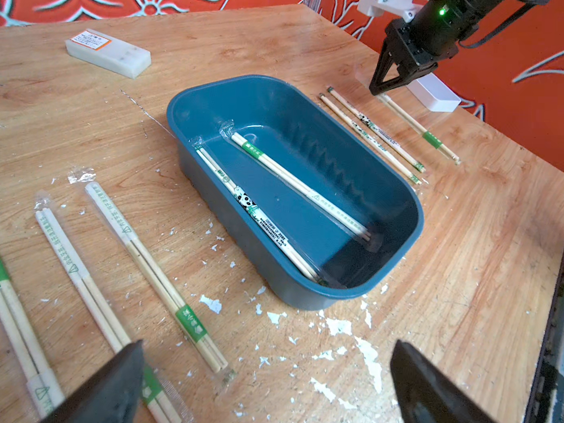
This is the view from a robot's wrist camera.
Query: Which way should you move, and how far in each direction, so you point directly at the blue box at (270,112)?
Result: 8 millimetres right / 27 millimetres up
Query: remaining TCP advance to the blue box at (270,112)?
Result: 296 millimetres
